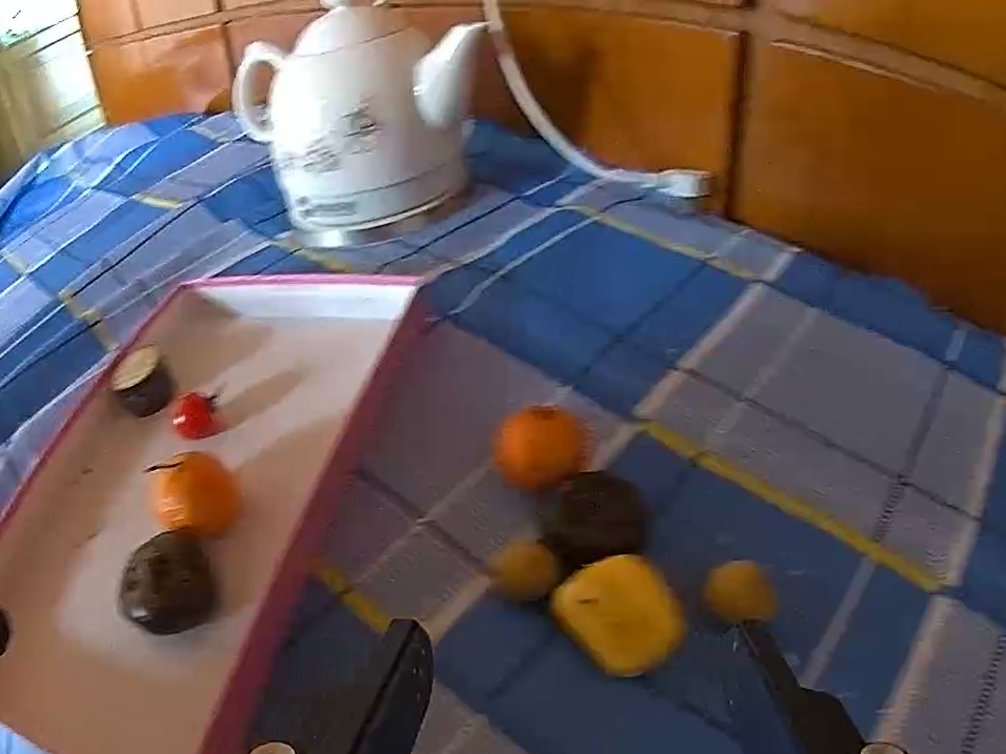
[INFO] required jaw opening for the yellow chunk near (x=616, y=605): 4.6 cm
